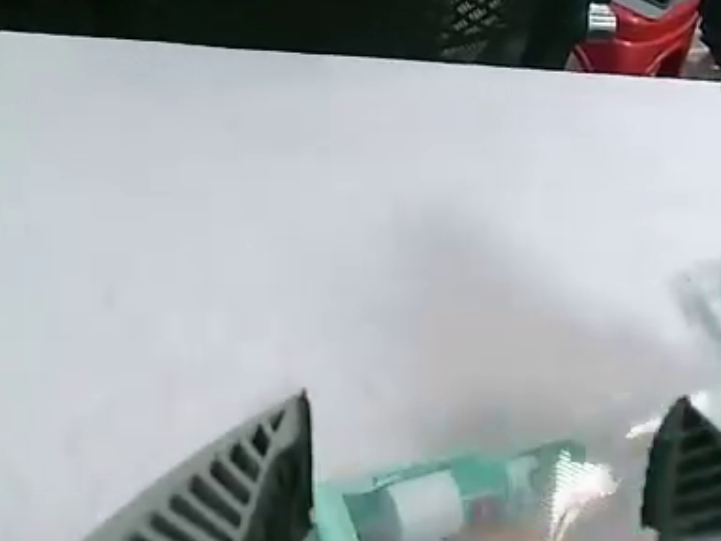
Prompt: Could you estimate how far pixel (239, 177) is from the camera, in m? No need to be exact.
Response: About 0.40 m

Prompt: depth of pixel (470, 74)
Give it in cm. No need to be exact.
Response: About 49 cm

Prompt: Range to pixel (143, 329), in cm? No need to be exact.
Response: About 33 cm

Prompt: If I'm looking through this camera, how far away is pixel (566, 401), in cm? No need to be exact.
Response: About 33 cm

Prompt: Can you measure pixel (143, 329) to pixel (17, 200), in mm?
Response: About 98 mm

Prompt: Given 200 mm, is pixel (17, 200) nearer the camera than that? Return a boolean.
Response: False

